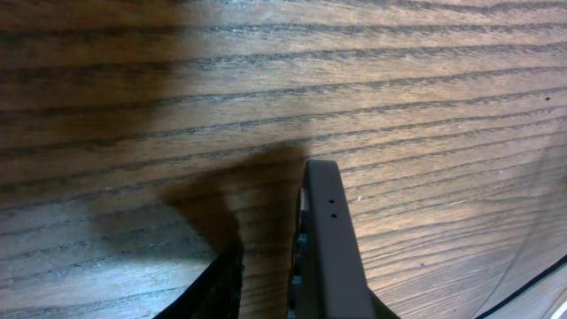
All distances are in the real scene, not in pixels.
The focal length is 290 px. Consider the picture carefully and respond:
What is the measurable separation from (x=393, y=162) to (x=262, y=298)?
0.241ft

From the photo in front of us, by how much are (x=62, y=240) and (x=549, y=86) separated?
18.9 cm

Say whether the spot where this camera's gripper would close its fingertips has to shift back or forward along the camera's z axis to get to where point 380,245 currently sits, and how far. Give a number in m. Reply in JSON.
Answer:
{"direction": "forward", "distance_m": 0.036}

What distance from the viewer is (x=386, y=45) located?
0.081m

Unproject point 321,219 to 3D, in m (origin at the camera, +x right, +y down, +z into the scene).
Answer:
(0.008, 0.012, 0.060)

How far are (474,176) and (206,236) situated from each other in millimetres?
126

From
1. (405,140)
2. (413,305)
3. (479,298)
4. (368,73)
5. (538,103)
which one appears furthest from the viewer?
(479,298)

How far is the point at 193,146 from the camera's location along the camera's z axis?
0.072 metres

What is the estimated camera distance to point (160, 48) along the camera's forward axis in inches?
2.32

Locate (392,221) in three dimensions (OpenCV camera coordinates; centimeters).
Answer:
(4.8, 2.7, 12.6)

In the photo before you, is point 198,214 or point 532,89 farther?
point 532,89

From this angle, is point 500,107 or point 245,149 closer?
point 245,149

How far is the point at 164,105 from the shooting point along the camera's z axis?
0.211ft

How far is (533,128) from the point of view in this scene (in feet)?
0.456

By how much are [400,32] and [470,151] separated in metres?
0.074

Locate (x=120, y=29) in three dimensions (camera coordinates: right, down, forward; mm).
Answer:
(-31, -25, 55)

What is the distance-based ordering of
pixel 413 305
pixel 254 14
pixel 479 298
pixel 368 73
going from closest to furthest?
1. pixel 254 14
2. pixel 368 73
3. pixel 413 305
4. pixel 479 298

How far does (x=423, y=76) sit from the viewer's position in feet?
0.303

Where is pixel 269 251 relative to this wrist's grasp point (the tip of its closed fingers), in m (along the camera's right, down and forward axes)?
(-0.004, -0.001, 0.007)

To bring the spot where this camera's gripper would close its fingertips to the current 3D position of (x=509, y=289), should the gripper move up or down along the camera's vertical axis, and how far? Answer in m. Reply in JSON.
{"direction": "down", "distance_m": 0.087}

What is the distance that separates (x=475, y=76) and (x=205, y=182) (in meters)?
0.101

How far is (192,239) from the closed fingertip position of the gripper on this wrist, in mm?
30

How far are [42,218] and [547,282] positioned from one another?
448mm

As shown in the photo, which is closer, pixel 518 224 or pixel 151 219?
pixel 151 219

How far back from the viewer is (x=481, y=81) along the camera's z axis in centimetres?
10.6

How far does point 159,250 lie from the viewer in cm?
8.2

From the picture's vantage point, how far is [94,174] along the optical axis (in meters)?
0.065
